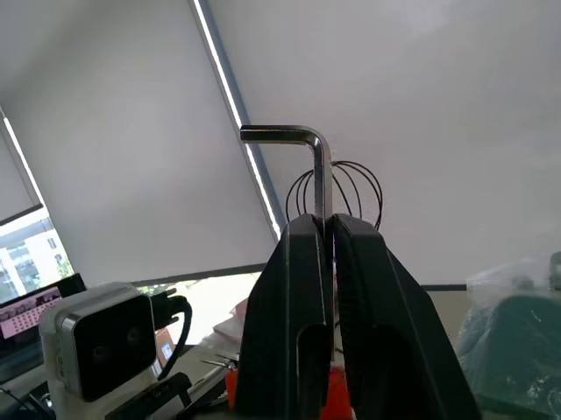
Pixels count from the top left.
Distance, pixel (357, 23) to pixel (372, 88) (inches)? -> It comes to 5 in.
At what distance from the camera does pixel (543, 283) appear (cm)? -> Around 43 cm.
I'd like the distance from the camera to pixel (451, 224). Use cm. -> Roughly 63 cm.
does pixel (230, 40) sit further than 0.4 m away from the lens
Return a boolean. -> true
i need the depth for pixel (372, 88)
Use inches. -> I'd estimate 25 in.
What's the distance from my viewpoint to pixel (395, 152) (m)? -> Its depth is about 0.65 m.
